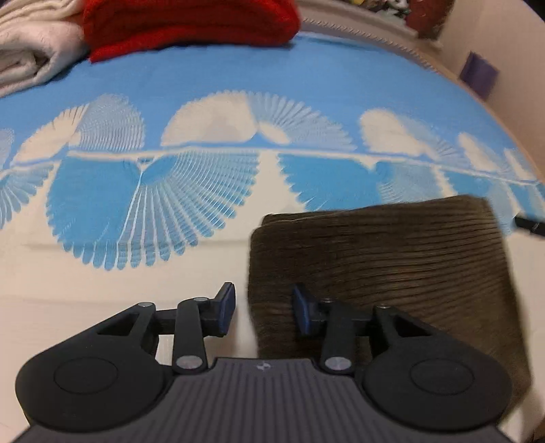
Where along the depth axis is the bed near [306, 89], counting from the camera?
Around 437 millimeters.
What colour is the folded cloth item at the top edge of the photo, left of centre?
Red
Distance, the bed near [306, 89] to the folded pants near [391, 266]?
~396 millimeters
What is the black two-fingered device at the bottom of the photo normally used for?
It is used for grasping and holding objects.
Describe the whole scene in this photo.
A dark folded piece of clothing lies on a pale sheet with a blue fan-shaped pattern, with a black gripper in front of it at the bottom of the view. Behind it are a plain blue area of fabric, a red folded cloth item and some whitish fabric in the top left corner.
